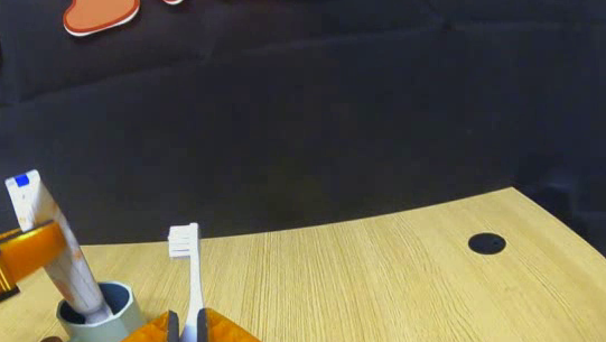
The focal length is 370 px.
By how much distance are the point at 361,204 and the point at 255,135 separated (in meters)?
0.18

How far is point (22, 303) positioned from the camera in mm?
333

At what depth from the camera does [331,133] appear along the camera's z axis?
0.45 metres

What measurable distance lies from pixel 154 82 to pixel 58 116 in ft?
0.54

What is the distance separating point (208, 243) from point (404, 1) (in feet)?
1.46

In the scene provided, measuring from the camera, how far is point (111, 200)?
0.48 meters

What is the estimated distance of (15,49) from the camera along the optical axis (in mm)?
364

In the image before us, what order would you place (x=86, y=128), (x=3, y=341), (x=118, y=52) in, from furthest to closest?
(x=86, y=128) > (x=118, y=52) > (x=3, y=341)

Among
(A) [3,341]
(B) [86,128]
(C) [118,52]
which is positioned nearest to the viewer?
(A) [3,341]

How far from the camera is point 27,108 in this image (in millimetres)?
406

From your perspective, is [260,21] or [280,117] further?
[280,117]

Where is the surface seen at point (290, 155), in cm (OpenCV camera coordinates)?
(-1.5, -2.2, 45.7)

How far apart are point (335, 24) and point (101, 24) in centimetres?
28.8

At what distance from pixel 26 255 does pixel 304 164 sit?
13.83 inches

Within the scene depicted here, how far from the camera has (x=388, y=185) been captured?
1.588ft

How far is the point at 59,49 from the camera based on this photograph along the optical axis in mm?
373

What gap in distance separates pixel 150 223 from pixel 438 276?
1.332 feet

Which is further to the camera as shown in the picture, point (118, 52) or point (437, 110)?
point (437, 110)

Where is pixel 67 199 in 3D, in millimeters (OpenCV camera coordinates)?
(-363, 54, 474)

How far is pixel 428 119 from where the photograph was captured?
1.447ft

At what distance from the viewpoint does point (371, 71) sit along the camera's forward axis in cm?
41.0

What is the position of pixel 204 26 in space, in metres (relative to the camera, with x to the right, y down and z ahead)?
(-0.105, -0.191, 0.376)
